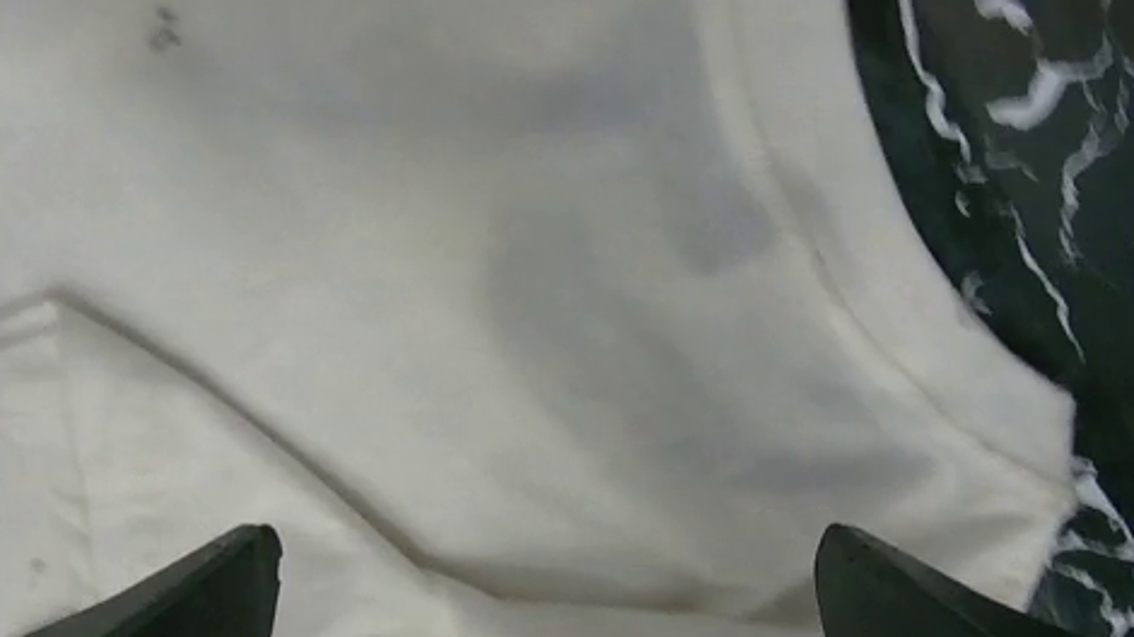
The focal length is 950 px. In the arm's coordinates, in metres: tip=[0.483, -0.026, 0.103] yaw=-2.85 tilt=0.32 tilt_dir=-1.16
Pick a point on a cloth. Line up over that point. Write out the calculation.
Cloth: at (408, 201)
Where the gripper would land: (562, 309)
Gap right in the image ≈ -0.034 m
Gap up in the image ≈ 0.027 m
Image right, in the arm's axes = (cos(yaw), sin(yaw)) = (cos(-2.85), sin(-2.85)) = (-0.958, -0.287)
Image up, in the arm's axes = (-sin(yaw), cos(yaw)) = (0.287, -0.958)
Move = gap right × image right + gap up × image up = -0.034 × (-0.958, -0.287) + 0.027 × (0.287, -0.958) = (0.040, -0.016) m
Goal = tip + move = (0.483, -0.026) + (0.040, -0.016) = (0.523, -0.042) m
Length of the move = √(0.040² + (-0.016)²) = 0.043 m
Lined up already (within 0.02 m)? 0.043 ≥ 0.02, so no
